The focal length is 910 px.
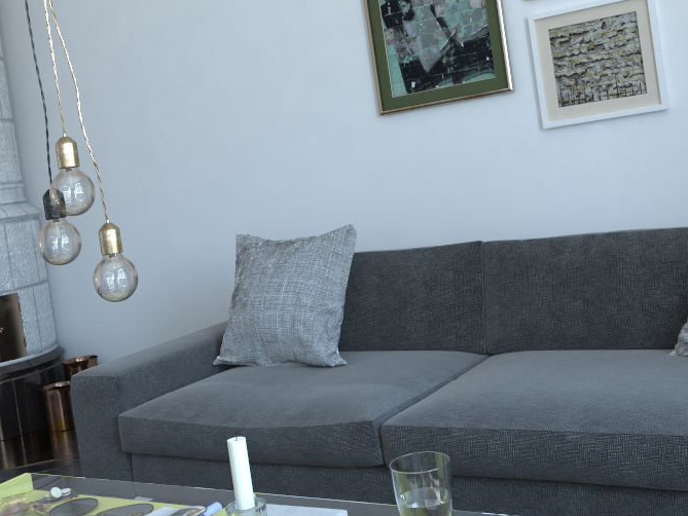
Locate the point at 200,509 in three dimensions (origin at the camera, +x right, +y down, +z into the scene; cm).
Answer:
(-165, 287, 1061)

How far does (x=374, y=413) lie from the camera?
2.44 m

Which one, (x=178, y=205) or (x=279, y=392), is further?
(x=178, y=205)

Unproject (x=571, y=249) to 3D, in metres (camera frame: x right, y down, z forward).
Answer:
(0.72, -0.03, 2.87)

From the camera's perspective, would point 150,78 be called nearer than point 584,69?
No

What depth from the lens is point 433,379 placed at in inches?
108

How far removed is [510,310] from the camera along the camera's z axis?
2.96 m

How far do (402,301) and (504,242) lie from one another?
1.35 feet

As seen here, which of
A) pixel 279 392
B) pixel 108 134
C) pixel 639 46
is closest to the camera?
pixel 279 392

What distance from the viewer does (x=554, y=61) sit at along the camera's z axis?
3.17m

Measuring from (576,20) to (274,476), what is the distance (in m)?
1.82

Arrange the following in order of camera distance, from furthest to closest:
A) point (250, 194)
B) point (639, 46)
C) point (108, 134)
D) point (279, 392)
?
point (108, 134), point (250, 194), point (639, 46), point (279, 392)

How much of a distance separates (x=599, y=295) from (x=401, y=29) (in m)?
1.33

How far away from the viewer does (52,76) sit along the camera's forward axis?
4491mm

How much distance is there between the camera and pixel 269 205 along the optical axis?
3916 mm

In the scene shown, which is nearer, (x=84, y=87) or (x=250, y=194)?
(x=250, y=194)

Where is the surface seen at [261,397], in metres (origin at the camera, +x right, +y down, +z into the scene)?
(-0.25, 0.42, 2.79)

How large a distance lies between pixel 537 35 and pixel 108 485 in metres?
8.96

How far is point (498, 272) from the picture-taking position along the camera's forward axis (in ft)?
9.84

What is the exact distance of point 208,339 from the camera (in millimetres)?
3322

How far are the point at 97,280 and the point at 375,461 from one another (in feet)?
3.73

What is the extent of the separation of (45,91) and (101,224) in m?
0.75

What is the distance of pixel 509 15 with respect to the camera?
3230mm
